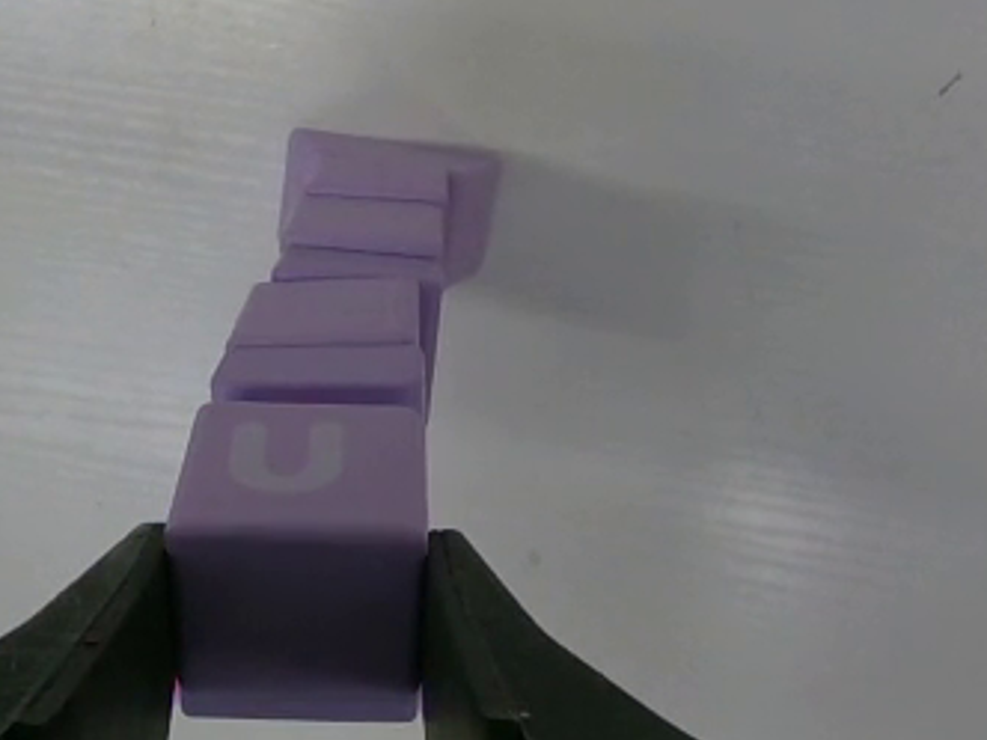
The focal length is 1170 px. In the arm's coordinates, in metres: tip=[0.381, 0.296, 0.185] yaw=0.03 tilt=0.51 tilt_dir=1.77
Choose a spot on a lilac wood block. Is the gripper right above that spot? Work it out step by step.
Lilac wood block: at (322, 310)
Where the gripper would land: (298, 554)
Offset right in the image ≈ -0.003 m
Offset up in the image ≈ 0.018 m
Image right, in the arm's axes = (cos(yaw), sin(yaw)) = (cos(0.03), sin(0.03)) = (1.000, 0.030)
Image up, in the arm's axes = (-sin(yaw), cos(yaw)) = (-0.030, 1.000)
Move = offset right × image right + offset up × image up = -0.003 × (1.000, 0.030) + 0.018 × (-0.030, 1.000) = (-0.004, 0.018) m
Goal = tip + move = (0.381, 0.296) + (-0.004, 0.018) = (0.377, 0.314) m
Distance to move = √((-0.004)² + 0.018²) = 0.018 m
Lined up (within 0.02 m)? 0.018 < 0.02, so yes
